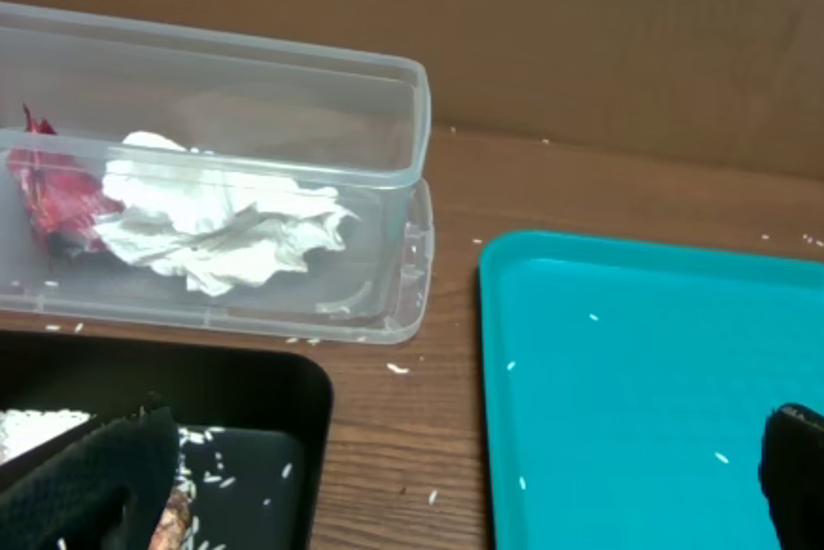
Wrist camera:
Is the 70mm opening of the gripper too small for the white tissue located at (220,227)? yes
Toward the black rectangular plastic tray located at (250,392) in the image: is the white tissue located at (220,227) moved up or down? down
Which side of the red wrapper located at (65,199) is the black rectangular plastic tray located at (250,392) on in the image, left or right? right
